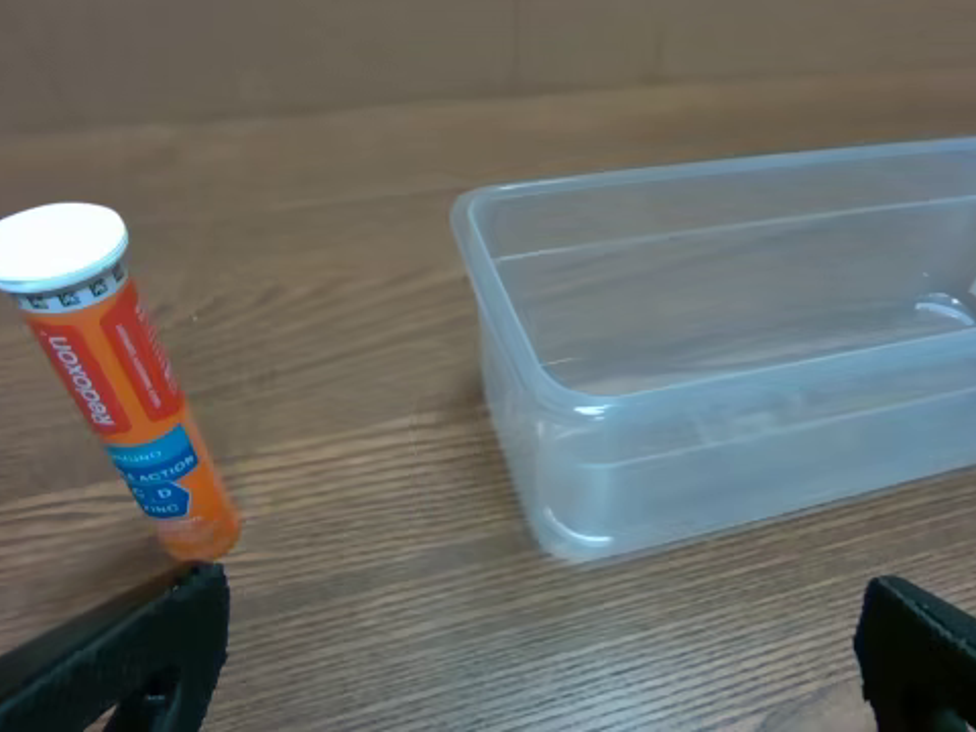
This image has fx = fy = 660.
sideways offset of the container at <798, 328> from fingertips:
Right by 14.4cm
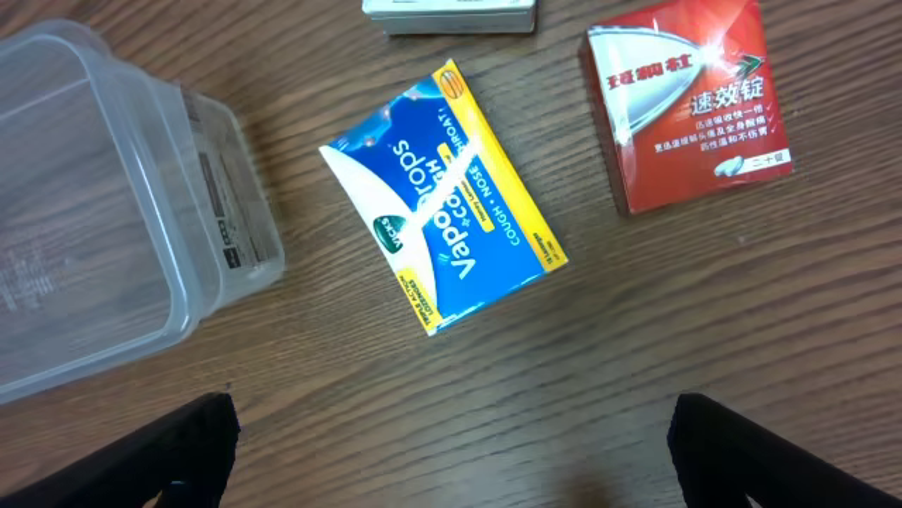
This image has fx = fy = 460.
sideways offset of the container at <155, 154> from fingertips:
Left by 11.9cm
